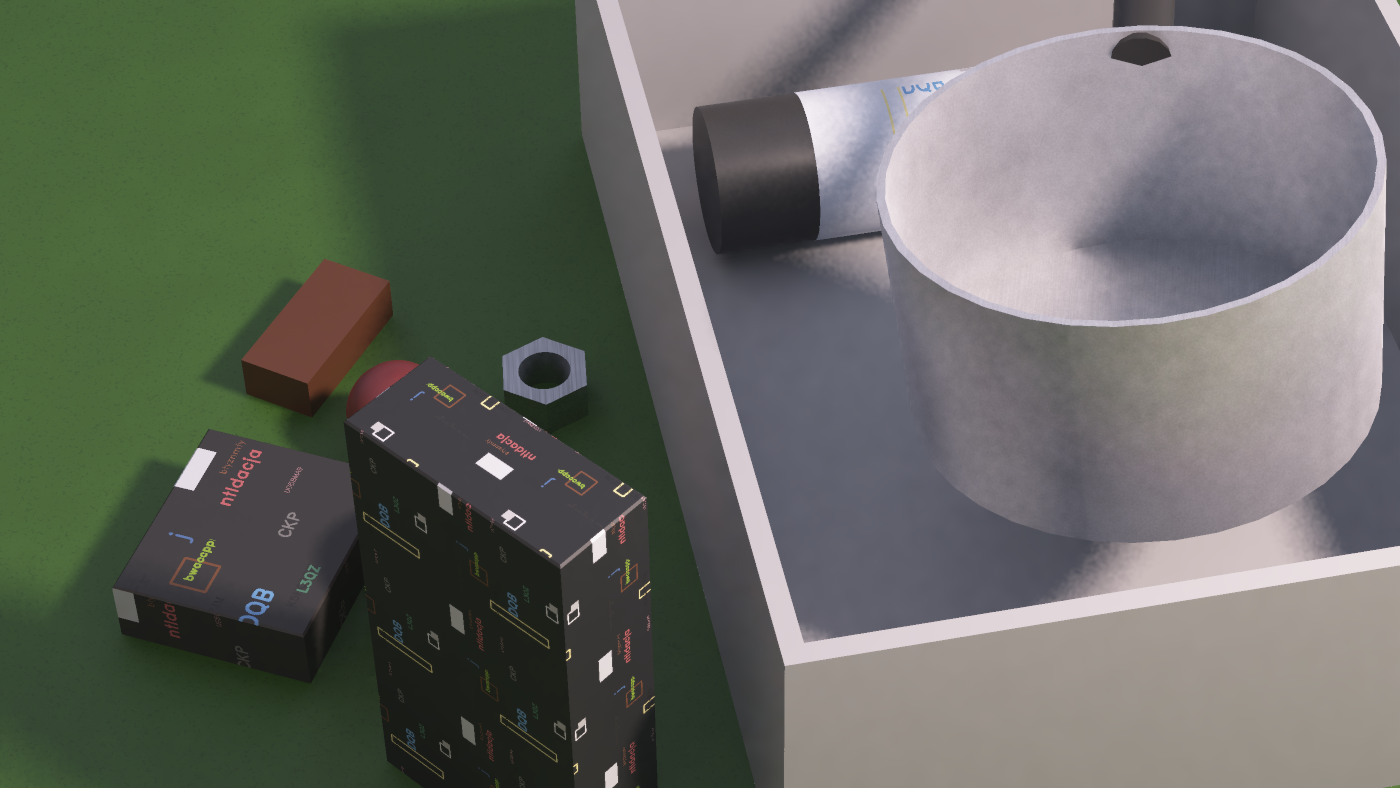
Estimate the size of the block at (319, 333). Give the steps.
Actual size ≈ 6.7 cm
Opposite edges: (267, 400), (367, 273)
Size in the image = √((367 − 267)² + (400 − 273)²) = 162 px
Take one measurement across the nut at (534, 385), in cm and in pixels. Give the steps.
Actual size ≈ 3.2 cm
Opposite edges: (504, 387), (586, 383)
Size in the image = √((586 − 504)² + (387 − 383)²) = 82 px
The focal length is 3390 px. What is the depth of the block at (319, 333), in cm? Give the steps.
Distance = focal length × actual size / size in the image = 3390 × 6.7 / 162 = 140.2 cm
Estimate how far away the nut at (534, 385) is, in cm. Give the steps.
Distance = focal length × actual size / size in the image = 3390 × 3.2 / 82 = 132.3 cm
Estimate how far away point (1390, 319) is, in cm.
133.6
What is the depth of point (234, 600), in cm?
121.6
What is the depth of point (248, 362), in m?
1.313
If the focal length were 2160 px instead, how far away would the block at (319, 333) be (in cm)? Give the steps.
Distance = focal length × actual size / size in the image = 2160 × 6.7 / 162 = 89.3 cm
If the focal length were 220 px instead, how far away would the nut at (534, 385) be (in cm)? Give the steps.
Distance = focal length × actual size / size in the image = 220 × 3.2 / 82 = 8.6 cm
